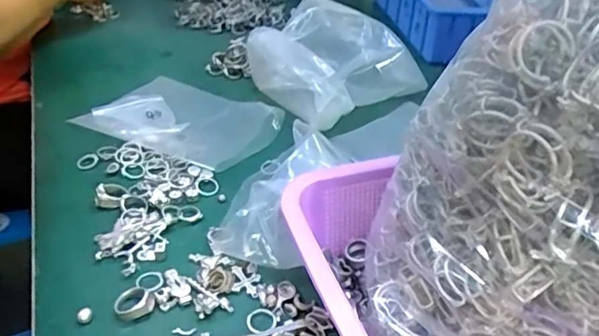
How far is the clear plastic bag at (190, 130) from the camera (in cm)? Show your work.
Endpoints: (68, 122), (284, 112)
Physical span: about 24.0 cm
Span in pixels = sqrt((284 - 68)^2 + (122 - 112)^2) = 216 px
Focal length: about 520 px
Depth = focal length * physical span / span in pixels = 520 * 24.0 / 216 = 57.8 cm
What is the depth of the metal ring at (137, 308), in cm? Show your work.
Endpoints: (115, 313), (153, 294)
Physical span: about 3.1 cm
Span in pixels = sqrt((153 - 115)^2 + (313 - 294)^2) = 42 px
Depth = focal length * physical span / span in pixels = 520 * 3.1 / 42 = 38.4 cm
